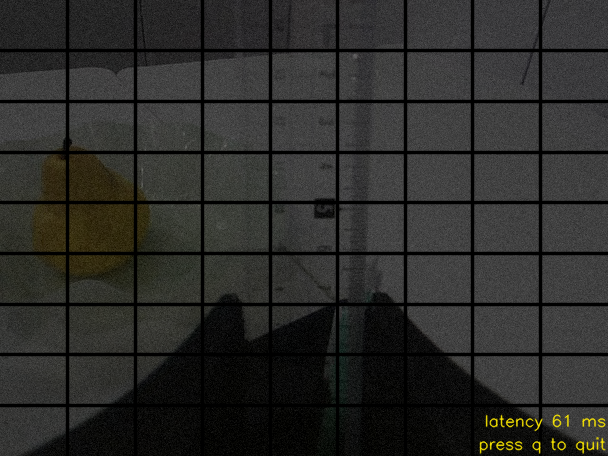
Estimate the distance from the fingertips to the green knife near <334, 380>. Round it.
1 inch
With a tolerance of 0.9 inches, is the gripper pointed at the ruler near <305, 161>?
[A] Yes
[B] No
B
